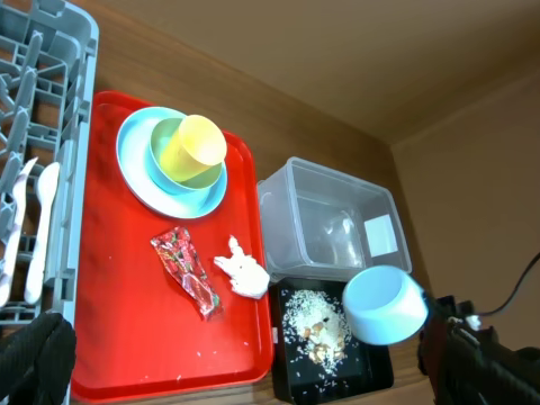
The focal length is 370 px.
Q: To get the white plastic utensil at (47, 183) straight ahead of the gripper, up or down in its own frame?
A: Down
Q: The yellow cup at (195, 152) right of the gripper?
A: Nope
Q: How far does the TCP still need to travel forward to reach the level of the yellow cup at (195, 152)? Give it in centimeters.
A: 39.0 centimeters
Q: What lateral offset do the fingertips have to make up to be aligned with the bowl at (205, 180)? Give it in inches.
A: Left: 2.5 inches
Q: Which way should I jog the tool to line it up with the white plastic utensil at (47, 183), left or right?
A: Left
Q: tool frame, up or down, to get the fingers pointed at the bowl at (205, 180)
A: Down
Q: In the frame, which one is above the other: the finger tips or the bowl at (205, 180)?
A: The bowl at (205, 180)
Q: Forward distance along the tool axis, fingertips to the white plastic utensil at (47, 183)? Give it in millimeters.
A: 294 millimeters
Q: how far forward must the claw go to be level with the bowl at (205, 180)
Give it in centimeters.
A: 42.1 centimeters
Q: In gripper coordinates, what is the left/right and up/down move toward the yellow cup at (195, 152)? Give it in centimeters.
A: Left: 7.1 centimeters, then down: 7.9 centimeters
